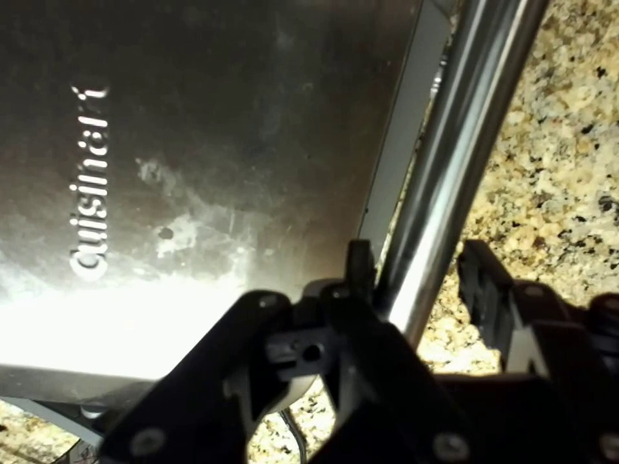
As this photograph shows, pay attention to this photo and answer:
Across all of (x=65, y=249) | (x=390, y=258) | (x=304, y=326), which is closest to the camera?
(x=304, y=326)

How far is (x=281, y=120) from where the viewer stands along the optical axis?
17.9 cm

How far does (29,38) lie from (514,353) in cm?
17.7

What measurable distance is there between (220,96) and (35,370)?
16.3cm

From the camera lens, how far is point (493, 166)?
13.34 inches

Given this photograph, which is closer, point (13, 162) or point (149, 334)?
point (13, 162)

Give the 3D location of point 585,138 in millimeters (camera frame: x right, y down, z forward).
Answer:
(198, -67, 329)

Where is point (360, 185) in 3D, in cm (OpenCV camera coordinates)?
(2.2, -2.0, 20.7)

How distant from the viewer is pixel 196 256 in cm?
20.2

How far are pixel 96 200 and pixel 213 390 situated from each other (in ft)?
0.402

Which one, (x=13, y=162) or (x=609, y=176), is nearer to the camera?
(x=13, y=162)

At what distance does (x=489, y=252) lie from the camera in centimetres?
15.4

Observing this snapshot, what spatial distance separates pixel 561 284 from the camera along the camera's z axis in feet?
1.257

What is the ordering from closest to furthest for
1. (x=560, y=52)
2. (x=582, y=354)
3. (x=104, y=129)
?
(x=582, y=354) → (x=104, y=129) → (x=560, y=52)

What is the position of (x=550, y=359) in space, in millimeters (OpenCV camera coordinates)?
(47, 25, 91)

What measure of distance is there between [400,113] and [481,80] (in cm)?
10.2

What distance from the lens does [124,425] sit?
0.083 meters

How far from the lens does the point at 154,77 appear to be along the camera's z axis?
0.547 feet

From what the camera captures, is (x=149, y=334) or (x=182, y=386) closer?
(x=182, y=386)

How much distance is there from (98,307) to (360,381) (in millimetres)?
158

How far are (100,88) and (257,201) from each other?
0.224ft

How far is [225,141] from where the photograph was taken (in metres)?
0.179

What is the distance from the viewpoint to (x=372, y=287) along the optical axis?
146mm
